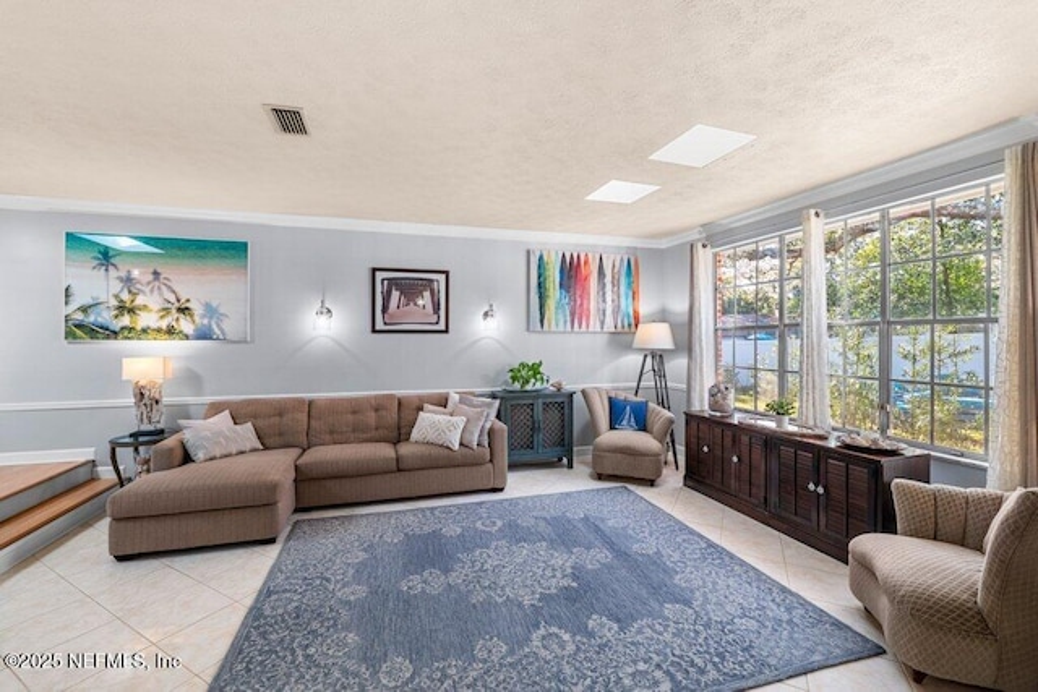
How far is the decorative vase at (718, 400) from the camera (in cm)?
417.6
